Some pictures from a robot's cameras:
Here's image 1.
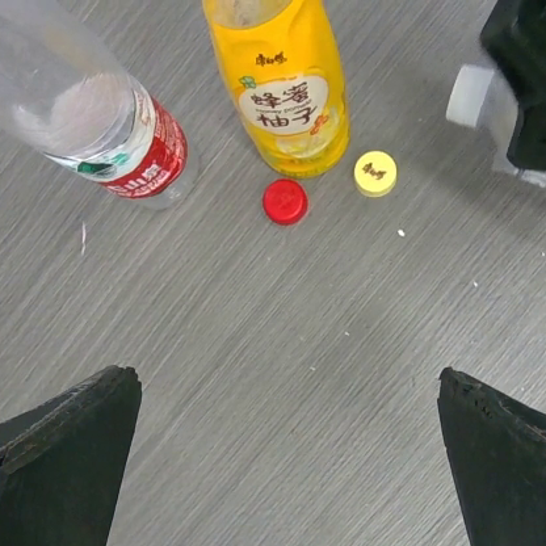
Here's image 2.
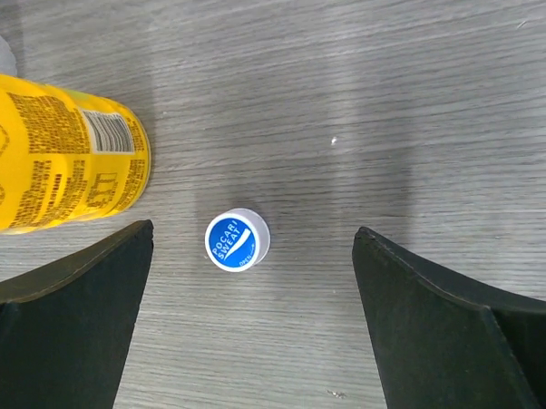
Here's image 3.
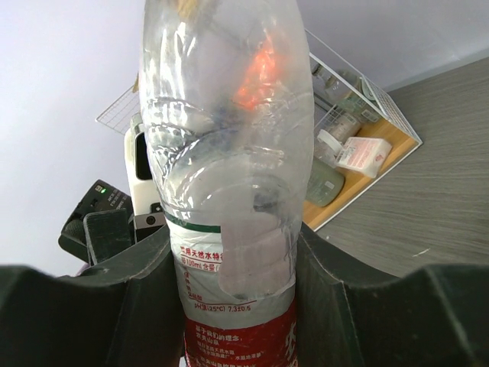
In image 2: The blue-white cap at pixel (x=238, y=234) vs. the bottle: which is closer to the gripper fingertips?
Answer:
The blue-white cap
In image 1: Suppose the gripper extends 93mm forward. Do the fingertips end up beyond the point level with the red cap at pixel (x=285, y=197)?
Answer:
No
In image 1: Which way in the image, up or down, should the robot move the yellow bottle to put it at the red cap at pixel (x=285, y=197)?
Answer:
Down
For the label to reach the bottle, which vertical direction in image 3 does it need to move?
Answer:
Up
